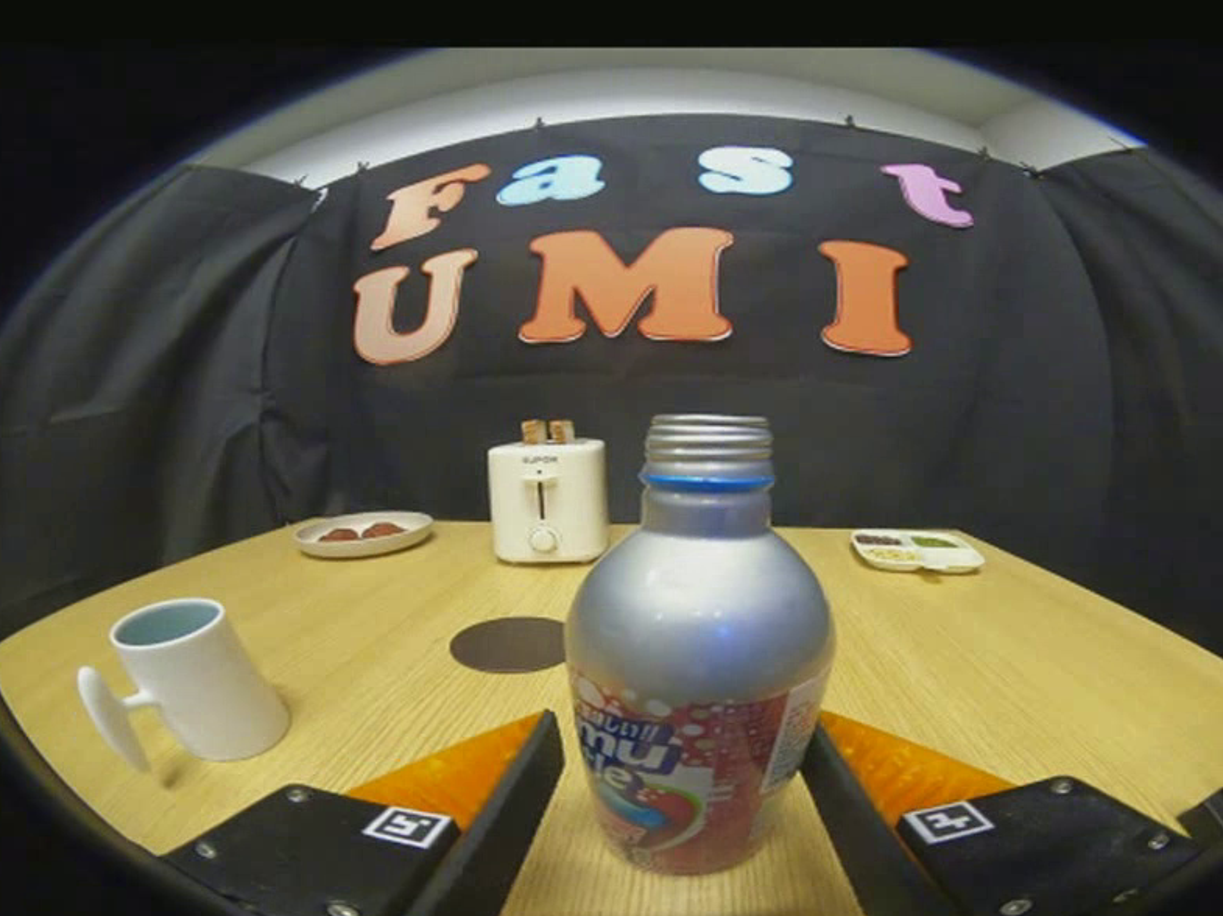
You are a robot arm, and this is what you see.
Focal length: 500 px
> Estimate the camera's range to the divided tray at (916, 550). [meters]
0.584 m
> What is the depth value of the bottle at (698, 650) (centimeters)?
10.0 cm
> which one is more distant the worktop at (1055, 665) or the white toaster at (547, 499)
the white toaster
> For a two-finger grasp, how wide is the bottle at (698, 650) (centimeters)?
6.3 cm
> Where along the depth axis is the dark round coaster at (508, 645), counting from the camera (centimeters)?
36.3 cm
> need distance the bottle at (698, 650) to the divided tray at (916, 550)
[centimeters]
57.8 cm
